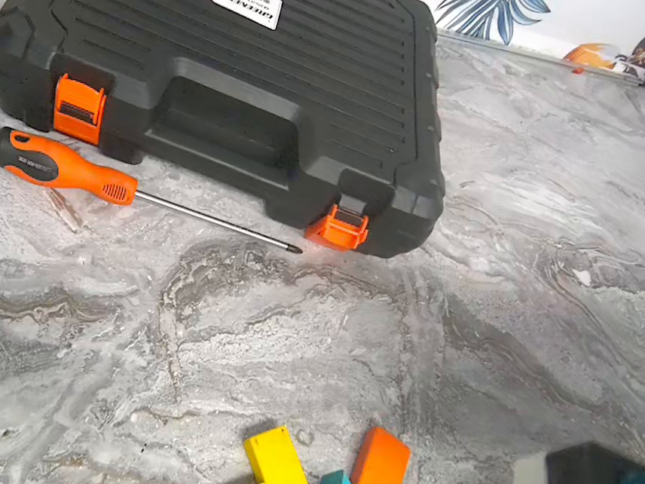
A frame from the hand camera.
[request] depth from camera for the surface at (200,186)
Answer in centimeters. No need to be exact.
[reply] 43 centimetres
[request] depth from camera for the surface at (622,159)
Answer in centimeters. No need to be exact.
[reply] 75 centimetres
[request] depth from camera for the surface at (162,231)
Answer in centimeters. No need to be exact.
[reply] 39 centimetres
